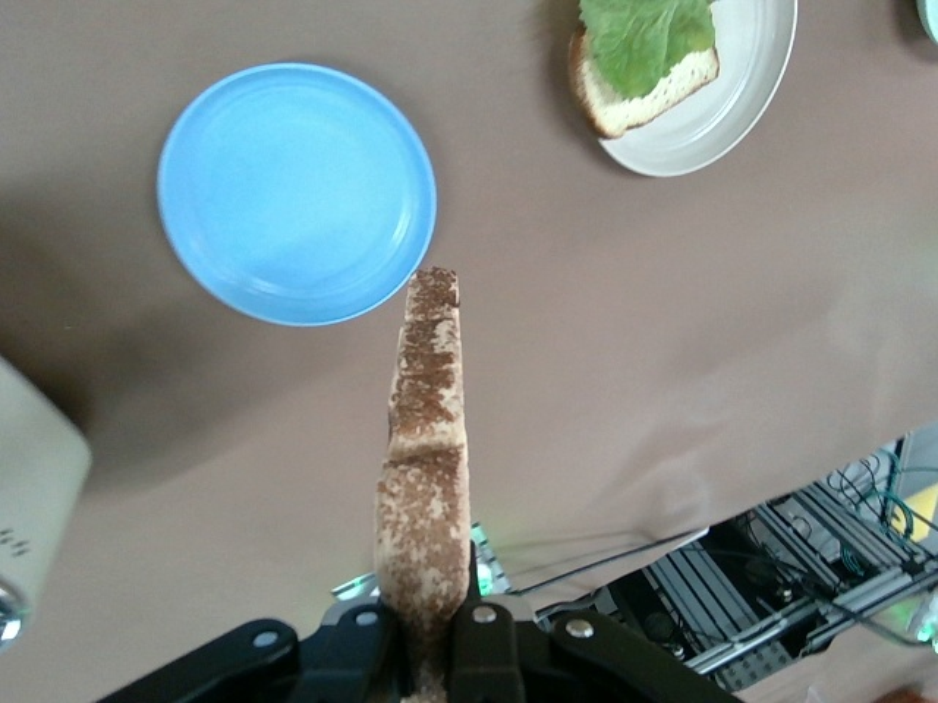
- For a two-finger grasp, how wide is the blue plate at x=298, y=189, in millimeters?
= 199
- Estimate the distance from the camera to the lettuce. I need it in millimeters.
= 409
